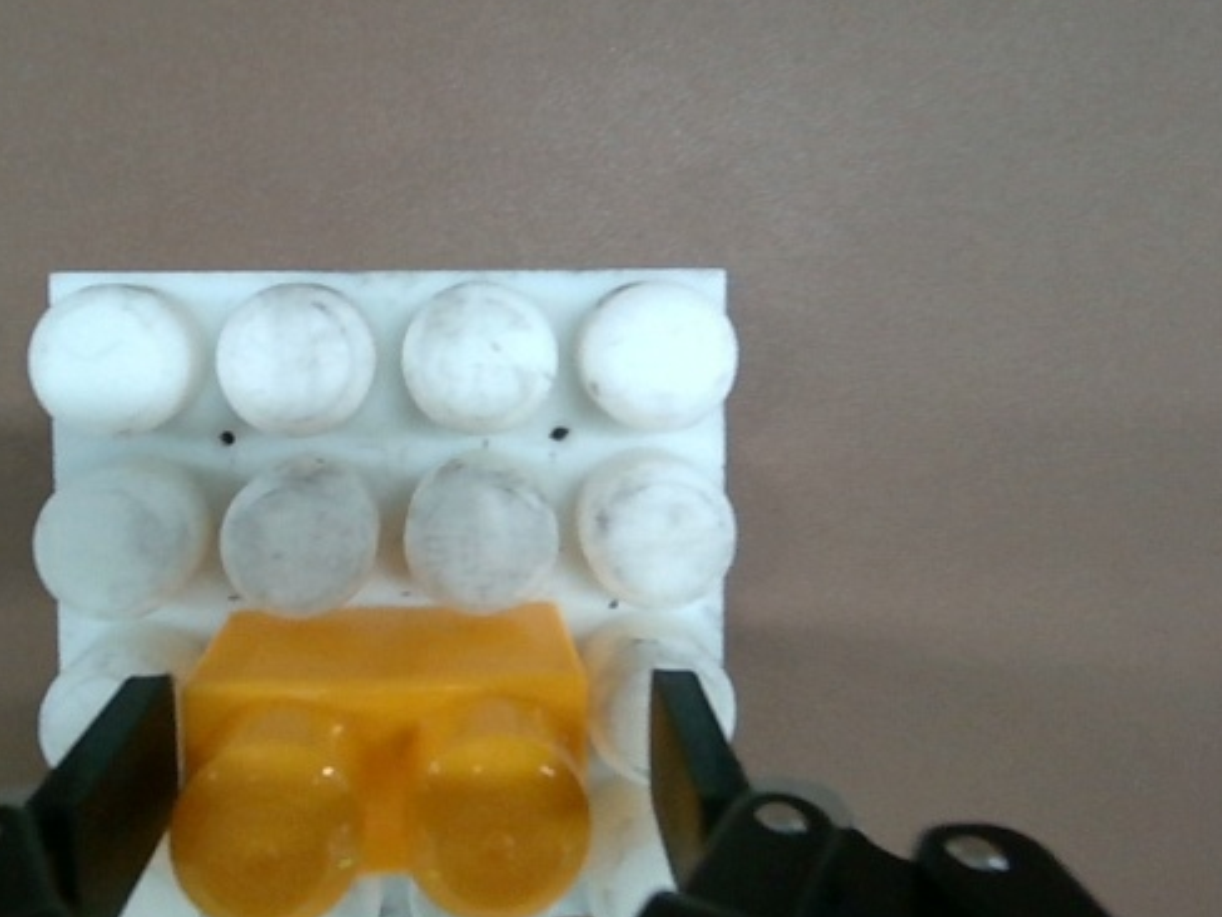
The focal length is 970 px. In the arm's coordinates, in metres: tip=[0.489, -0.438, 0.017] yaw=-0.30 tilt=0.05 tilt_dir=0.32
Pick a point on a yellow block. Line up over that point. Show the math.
Yellow block: at (376, 767)
Going straight down, the gripper lands at: (415, 706)
Gap right in the picture ≈ -0.005 m
Gap up in the picture ≈ 0.000 m
Picture right, in the arm's axes = (cos(yaw), sin(yaw)) = (cos(-0.30), sin(-0.30)) = (0.955, -0.296)
Picture up, in the arm's axes = (-sin(yaw), cos(yaw)) = (0.296, 0.955)
Move = gap right × picture right + gap up × picture up = -0.005 × (0.955, -0.296) + 0.000 × (0.296, 0.955) = (-0.005, 0.001) m
New position = tip + move = (0.489, -0.438) + (-0.005, 0.001) = (0.484, -0.437) m
Length of the move = √((-0.005)² + 0.001²) = 0.005 m
Lined up to begin with (within 0.02 m)? 0.005 < 0.02, so yes
